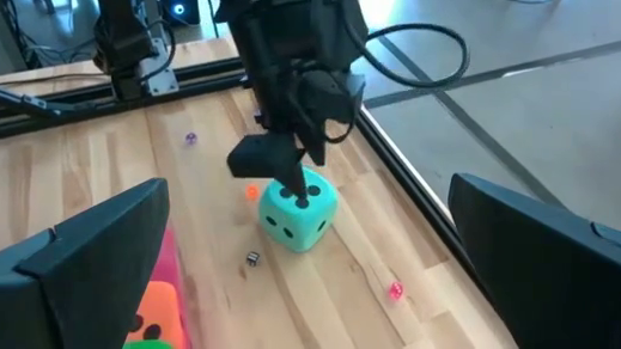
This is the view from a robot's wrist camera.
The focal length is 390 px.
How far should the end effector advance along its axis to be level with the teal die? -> 31.5 cm
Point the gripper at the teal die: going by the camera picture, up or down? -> Down
